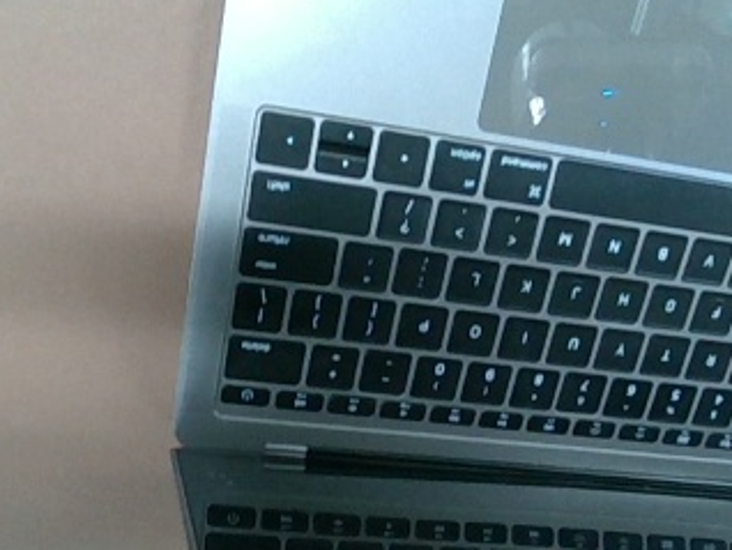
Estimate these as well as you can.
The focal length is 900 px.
> how far away is point [668, 383] from point [314, 311]
Options: 13.8 centimeters | 7.8 centimeters | 24.5 centimeters | 4.4 centimeters
13.8 centimeters
> Could you estimate how far point [668, 383] is from the camera?
Options: 63.2 centimeters | 18.0 centimeters | 9.6 centimeters | 33.7 centimeters
33.7 centimeters
> Which is further into the scene, point [726, 486] or point [473, 500]?
Options: point [473, 500] | point [726, 486]
point [726, 486]
> What depth does the camera see point [252, 136] at?
Options: 27.9 centimeters | 42.7 centimeters
27.9 centimeters
